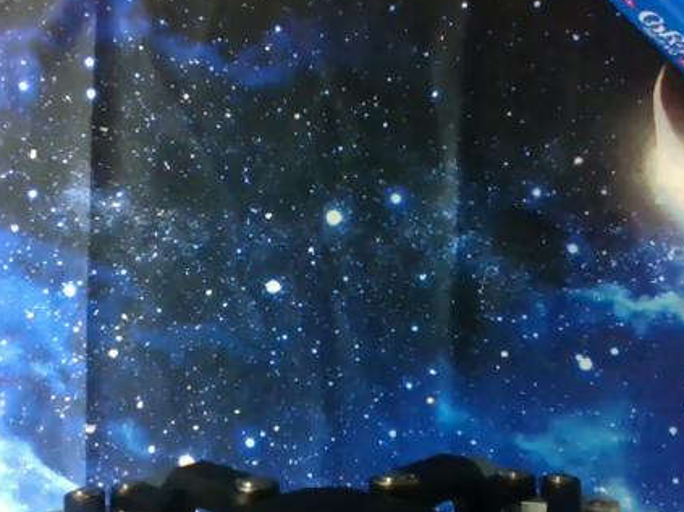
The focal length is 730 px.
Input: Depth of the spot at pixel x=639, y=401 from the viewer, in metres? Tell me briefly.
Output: The spot at pixel x=639, y=401 sits 0.437 metres from the camera.
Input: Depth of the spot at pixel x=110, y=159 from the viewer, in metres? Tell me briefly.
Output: The spot at pixel x=110, y=159 sits 0.432 metres from the camera.
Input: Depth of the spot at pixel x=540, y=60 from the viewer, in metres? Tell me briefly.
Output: The spot at pixel x=540, y=60 sits 0.435 metres from the camera.
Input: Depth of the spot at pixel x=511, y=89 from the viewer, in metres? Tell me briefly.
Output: The spot at pixel x=511, y=89 sits 0.434 metres from the camera.
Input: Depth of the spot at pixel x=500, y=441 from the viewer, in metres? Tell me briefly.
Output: The spot at pixel x=500, y=441 sits 0.435 metres from the camera.
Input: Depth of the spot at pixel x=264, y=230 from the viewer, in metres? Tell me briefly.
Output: The spot at pixel x=264, y=230 sits 0.433 metres from the camera.
